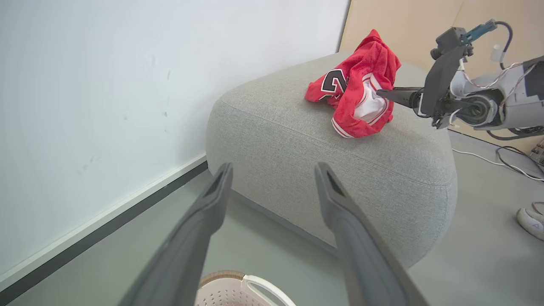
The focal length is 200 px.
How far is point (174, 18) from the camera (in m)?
0.426
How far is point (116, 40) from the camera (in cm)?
35.6
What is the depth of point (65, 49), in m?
0.300
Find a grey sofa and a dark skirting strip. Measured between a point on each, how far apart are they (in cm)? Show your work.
Grey sofa: at (382, 170), depth ≈ 34.5 cm
Dark skirting strip: at (85, 238), depth ≈ 44.2 cm
Gap across the image ≈ 63.6 cm
Depth gap = 44.2 - 34.5 = 9.7 cm
Total distance = √(gap across the image² + depth gap²) = √(63.6² + 9.7²) = 64.3 cm
